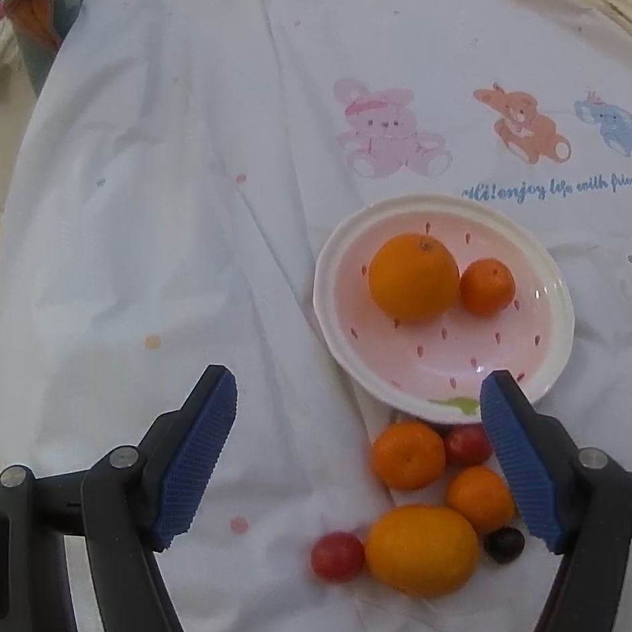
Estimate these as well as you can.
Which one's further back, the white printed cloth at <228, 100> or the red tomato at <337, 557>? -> the white printed cloth
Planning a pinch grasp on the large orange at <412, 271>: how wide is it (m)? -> 0.063 m
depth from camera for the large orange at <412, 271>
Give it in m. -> 0.270 m
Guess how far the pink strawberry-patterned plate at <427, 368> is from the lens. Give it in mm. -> 281 mm
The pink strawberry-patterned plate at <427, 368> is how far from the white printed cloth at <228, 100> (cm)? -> 32.9 cm
